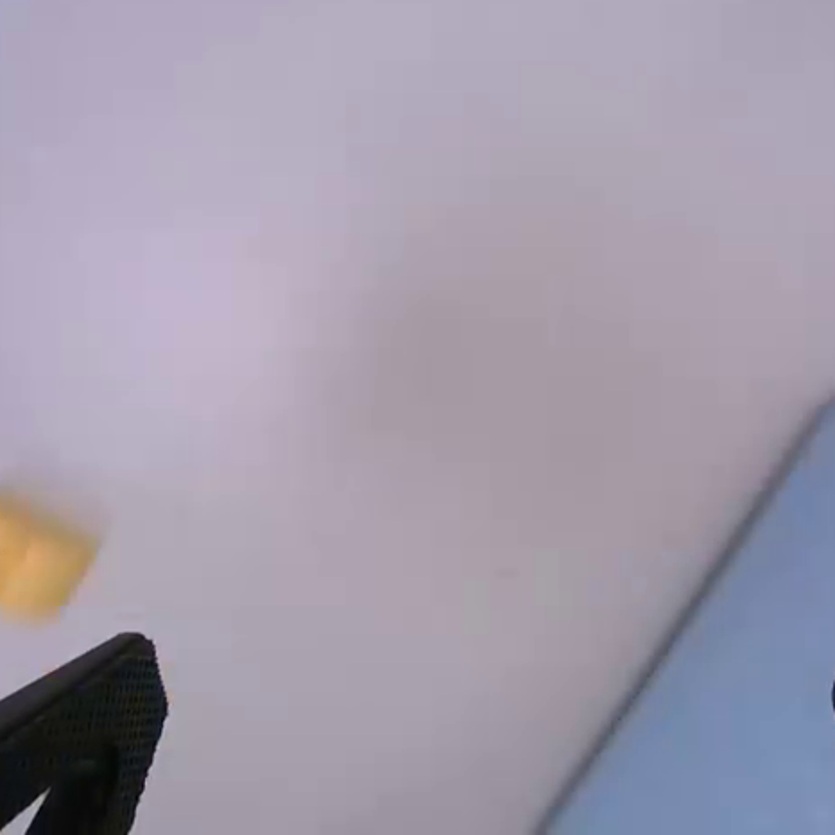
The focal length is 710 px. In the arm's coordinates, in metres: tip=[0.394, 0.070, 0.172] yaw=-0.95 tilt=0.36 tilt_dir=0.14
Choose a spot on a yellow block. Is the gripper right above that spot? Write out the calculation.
Yellow block: at (13, 552)
Spot straight below the gripper: (413, 430)
Gap right in the picture: about -0.155 m
Gap up in the picture: about -0.040 m
Picture right, in the arm's axes = (cos(yaw), sin(yaw)) = (cos(-0.95), sin(-0.95)) = (0.582, -0.813)
Picture up, in the arm's axes = (-sin(yaw), cos(yaw)) = (0.813, 0.582)
Move = gap right * picture right + gap up * picture up = -0.155 * (0.582, -0.813) + (-0.040) * (0.813, 0.582) = (-0.123, 0.103) m
Goal = tip + move = (0.394, 0.070) + (-0.123, 0.103) = (0.271, 0.173) m
Distance to move = sqrt((-0.123)^2 + 0.103^2) = 0.160 m
Lined up (within 0.02 m)? 0.160 >= 0.02, so no
